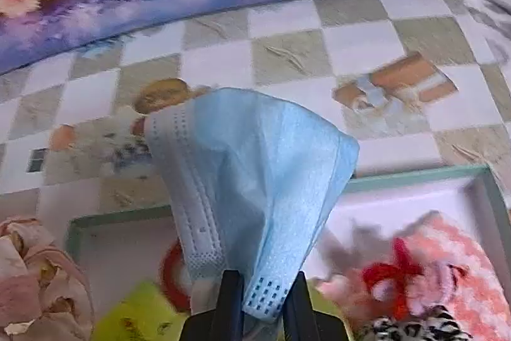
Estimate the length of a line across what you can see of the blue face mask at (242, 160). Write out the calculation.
Physical size ≈ 6.3 cm
Endpoints: (187, 268), (274, 98)
Size in pixels = √((274 − 187)² + (268 − 98)²) = 191 px
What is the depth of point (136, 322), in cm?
21.6
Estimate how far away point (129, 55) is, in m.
0.366
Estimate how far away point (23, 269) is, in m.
0.129
